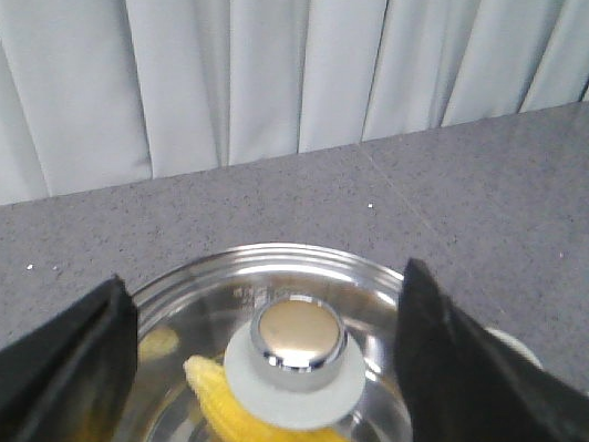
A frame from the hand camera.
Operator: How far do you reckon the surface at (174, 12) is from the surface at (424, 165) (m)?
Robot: Roughly 0.36 meters in a straight line.
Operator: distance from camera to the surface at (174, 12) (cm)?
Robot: I'd estimate 52 centimeters.
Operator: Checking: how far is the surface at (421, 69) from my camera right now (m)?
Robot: I'd say 0.70 meters.
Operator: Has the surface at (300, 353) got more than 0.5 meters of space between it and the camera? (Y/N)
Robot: N
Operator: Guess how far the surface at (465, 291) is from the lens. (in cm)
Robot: Approximately 54 centimeters.
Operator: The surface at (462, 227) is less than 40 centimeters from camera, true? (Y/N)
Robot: N
